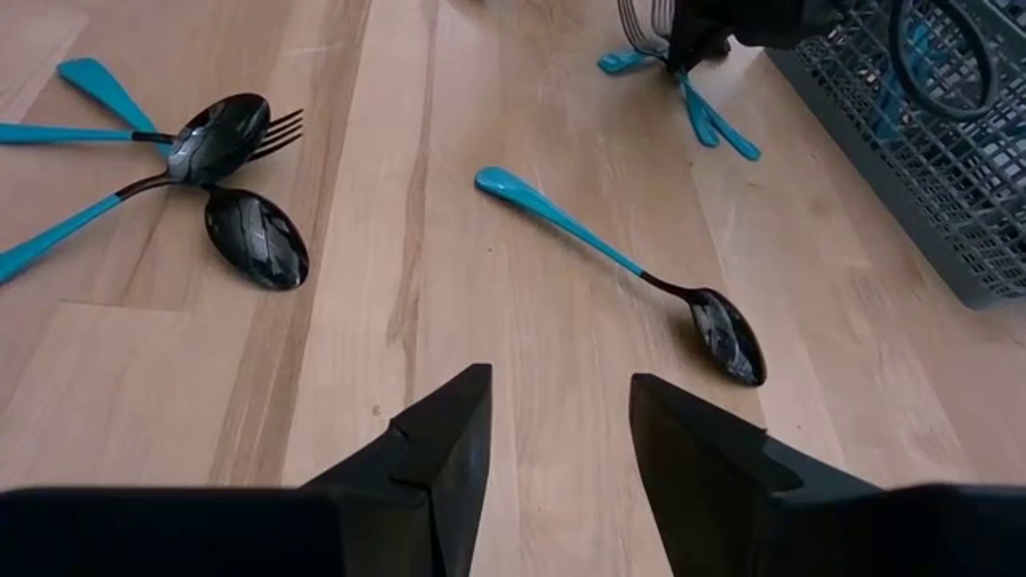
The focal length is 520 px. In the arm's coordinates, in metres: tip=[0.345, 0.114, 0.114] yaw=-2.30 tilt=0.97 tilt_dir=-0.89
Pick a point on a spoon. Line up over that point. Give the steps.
Spoon: pixel (728, 337)
Spot straight below the gripper: (471, 502)
Error right in the image ≈ 0.136 m
Error up in the image ≈ 0.091 m
Image right, in the arm's axes = (cos(yaw), sin(yaw)) = (cos(-2.30), sin(-2.30)) = (-0.666, -0.746)
Image up, in the arm's axes = (-sin(yaw), cos(yaw)) = (0.746, -0.666)
Move = error right × image right + error up × image up = 0.136 × (-0.666, -0.746) + 0.091 × (0.746, -0.666) = (-0.023, -0.162) m
New position = tip + move = (0.345, 0.114) + (-0.023, -0.162) = (0.322, -0.048) m
Length of the move = √((-0.023)² + (-0.162)²) = 0.164 m
Already lined up (within 0.02 m)? 0.164 ≥ 0.02, so no
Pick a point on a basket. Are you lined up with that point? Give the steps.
Basket: pixel (941, 167)
Spot straight below the gripper: (471, 502)
Error right in the image ≈ 0.341 m
Error up in the image ≈ 0.247 m
Image right, in the arm's axes = (cos(yaw), sin(yaw)) = (cos(-2.30), sin(-2.30)) = (-0.666, -0.746)
Image up, in the arm's axes = (-sin(yaw), cos(yaw)) = (0.746, -0.666)
Move = error right × image right + error up × image up = 0.341 × (-0.666, -0.746) + 0.247 × (0.746, -0.666) = (-0.043, -0.419) m
New position = tip + move = (0.345, 0.114) + (-0.043, -0.419) = (0.302, -0.305) m
Length of the move = √((-0.043)² + (-0.419)²) = 0.421 m
Lined up (within 0.02 m)? 0.421 ≥ 0.02, so no
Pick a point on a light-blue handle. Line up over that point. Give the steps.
Light-blue handle: pixel (497, 181)
Spot straight below the gripper: (471, 502)
Error right in the image ≈ 0.005 m
Error up in the image ≈ 0.171 m
Image right, in the arm's axes = (cos(yaw), sin(yaw)) = (cos(-2.30), sin(-2.30)) = (-0.666, -0.746)
Image up, in the arm's axes = (-sin(yaw), cos(yaw)) = (0.746, -0.666)
Move = error right × image right + error up × image up = 0.005 × (-0.666, -0.746) + 0.171 × (0.746, -0.666) = (0.124, -0.118) m
New position = tip + move = (0.345, 0.114) + (0.124, -0.118) = (0.469, -0.004) m
Length of the move = √(0.124² + (-0.118)²) = 0.171 m
Already lined up (within 0.02 m)? 0.171 ≥ 0.02, so no
